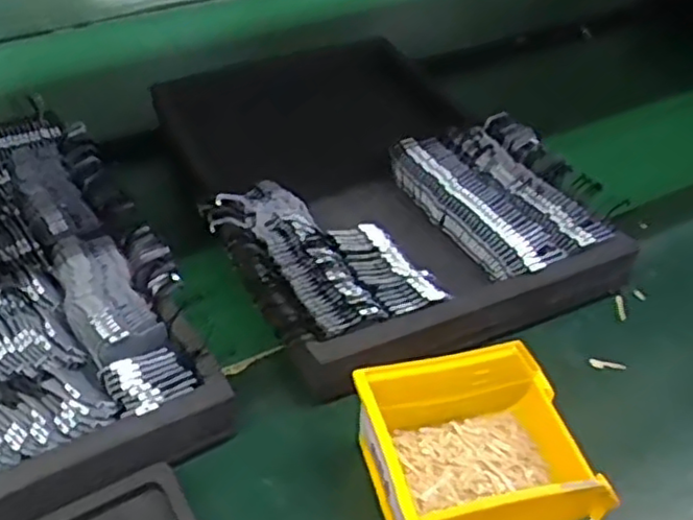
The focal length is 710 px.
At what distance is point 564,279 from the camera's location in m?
0.548

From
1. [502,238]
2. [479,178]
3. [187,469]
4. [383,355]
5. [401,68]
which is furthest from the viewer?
[401,68]

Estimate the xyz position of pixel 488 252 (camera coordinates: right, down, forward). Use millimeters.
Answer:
(111, -6, 561)

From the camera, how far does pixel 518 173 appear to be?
23.79 inches

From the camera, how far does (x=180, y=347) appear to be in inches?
19.62

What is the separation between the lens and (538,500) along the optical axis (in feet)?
1.336

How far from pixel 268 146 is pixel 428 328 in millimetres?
324

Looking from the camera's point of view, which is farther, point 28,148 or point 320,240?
point 28,148

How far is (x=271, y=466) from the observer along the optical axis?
0.476 meters

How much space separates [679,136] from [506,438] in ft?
1.971

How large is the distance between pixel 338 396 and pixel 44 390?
7.90 inches

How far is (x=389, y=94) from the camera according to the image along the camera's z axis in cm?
73.3

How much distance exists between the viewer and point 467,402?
0.483 meters

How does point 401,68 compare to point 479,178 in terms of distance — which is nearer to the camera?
point 479,178

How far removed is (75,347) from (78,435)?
86 mm

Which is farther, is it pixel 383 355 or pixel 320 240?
pixel 320 240

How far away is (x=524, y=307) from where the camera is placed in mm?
559

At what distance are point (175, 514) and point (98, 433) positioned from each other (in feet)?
0.231

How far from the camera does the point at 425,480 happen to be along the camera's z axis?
46.4cm

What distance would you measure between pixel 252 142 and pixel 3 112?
0.250m

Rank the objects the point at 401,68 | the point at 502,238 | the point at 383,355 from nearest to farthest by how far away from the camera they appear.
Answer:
the point at 383,355 < the point at 502,238 < the point at 401,68

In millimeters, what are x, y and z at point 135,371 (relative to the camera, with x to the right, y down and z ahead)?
(-143, 75, 473)

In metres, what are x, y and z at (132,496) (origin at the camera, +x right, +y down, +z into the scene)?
(-0.135, 0.149, 0.440)
